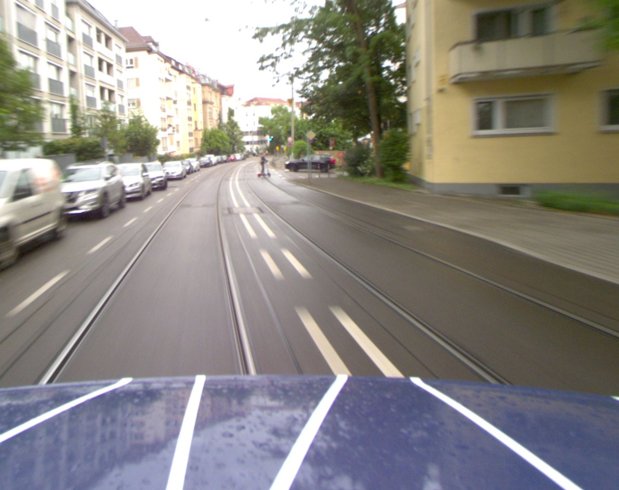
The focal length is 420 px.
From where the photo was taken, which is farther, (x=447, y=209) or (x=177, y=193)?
(x=177, y=193)

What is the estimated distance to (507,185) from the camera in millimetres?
16132

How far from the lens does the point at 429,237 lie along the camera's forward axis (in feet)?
32.8

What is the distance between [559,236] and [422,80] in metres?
12.3

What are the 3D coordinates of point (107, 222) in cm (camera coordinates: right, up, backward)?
(-588, 52, -1129)

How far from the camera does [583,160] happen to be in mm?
15673

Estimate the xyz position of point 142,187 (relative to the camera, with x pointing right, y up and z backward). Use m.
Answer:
(-7.03, 2.27, -16.53)

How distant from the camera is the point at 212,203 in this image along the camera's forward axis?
16.2 metres

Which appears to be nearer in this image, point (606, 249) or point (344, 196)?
point (606, 249)

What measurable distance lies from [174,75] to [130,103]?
2237 centimetres

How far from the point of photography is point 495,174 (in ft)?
52.8

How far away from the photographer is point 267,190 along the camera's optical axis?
870 inches

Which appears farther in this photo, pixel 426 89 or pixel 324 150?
pixel 324 150

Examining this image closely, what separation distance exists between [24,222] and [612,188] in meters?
16.9

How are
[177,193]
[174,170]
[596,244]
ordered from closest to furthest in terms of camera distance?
[596,244] < [177,193] < [174,170]

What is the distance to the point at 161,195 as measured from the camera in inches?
777

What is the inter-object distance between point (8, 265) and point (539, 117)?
16377 millimetres

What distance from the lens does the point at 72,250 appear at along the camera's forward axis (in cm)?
775

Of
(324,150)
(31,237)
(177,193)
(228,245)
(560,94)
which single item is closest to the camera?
(31,237)

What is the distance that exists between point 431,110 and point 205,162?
133 ft

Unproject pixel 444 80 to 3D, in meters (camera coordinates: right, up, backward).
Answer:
(4.52, 5.75, -15.47)

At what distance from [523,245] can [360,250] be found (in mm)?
2896

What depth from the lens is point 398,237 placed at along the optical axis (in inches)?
392
